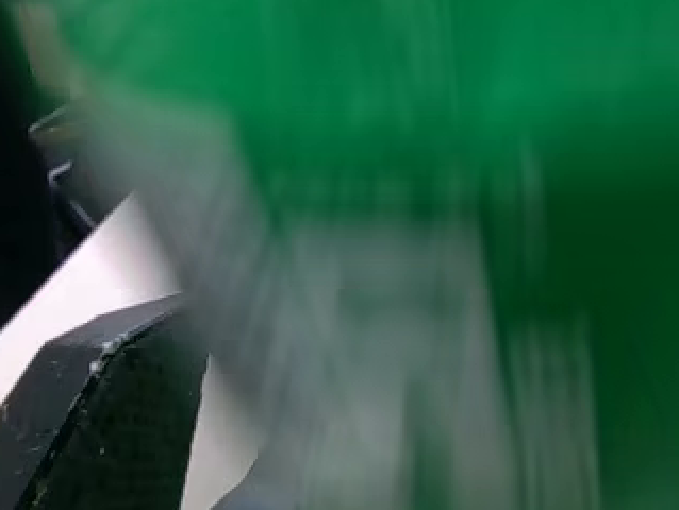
The distance between the lens and pixel 145,466 is 8 cm.
Pixel 81,377 has a depth from the camera of 7 cm.
Pixel 156,307 sits 9 cm from the camera.
Pixel 139,370 lies at roughly 8 cm from the camera.
As the crow flies, pixel 139,370 to pixel 145,466 is 1 cm.
